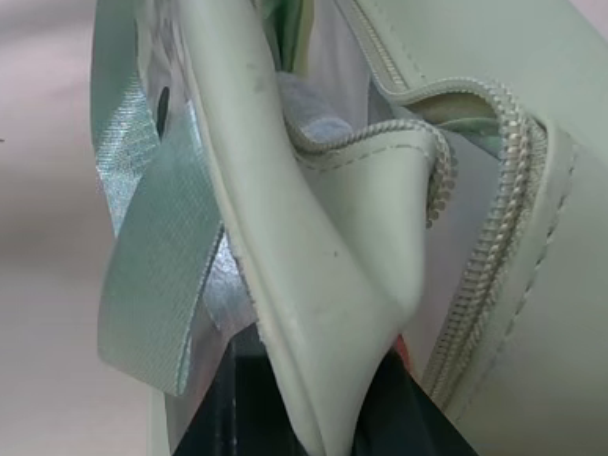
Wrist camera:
Taking the surface at [376, 387] as the reference, the surface at [102, 450] is farther away by 13.8 cm.
The depth of the surface at [593, 220] is 8.4 cm.
The 3D distance between the surface at [46, 183] and the surface at [593, 220] comes to 27.3 cm.
The range from the camera to the surface at [46, 183] is 30.0 cm.
The estimated depth of the surface at [354, 2] from the camera is 12.0 cm.
In this image, the depth of the surface at [409, 30] is roughly 11.3 cm.
The distance from the camera to the surface at [239, 445] is 5.9 cm.
